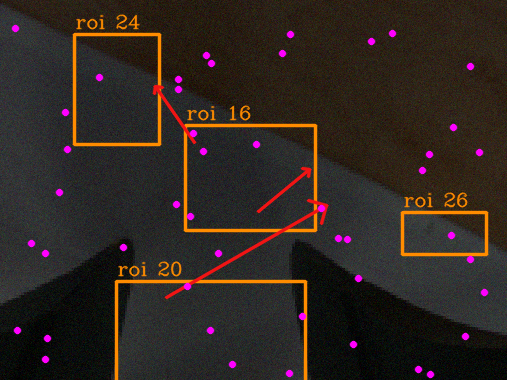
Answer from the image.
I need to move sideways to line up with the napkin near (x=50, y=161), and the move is 2.2 inches to the left.
